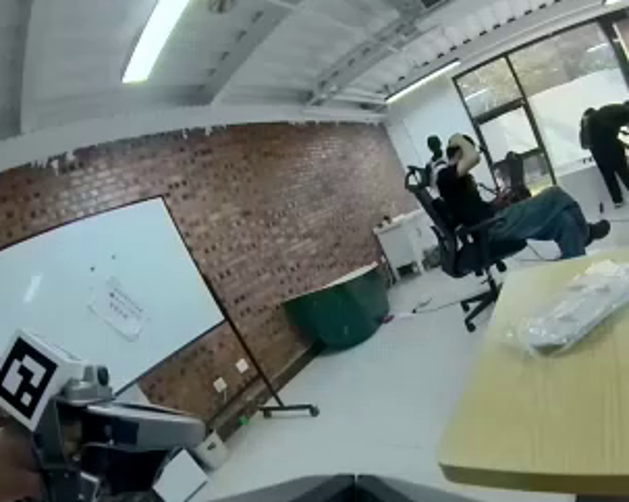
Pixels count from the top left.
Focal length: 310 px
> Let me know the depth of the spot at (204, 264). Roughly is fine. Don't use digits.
Eight feet.
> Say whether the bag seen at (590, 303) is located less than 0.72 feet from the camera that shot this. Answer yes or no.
No.
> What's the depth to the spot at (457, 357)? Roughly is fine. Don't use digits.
Six feet.
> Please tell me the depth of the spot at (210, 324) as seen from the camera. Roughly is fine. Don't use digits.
Six feet.
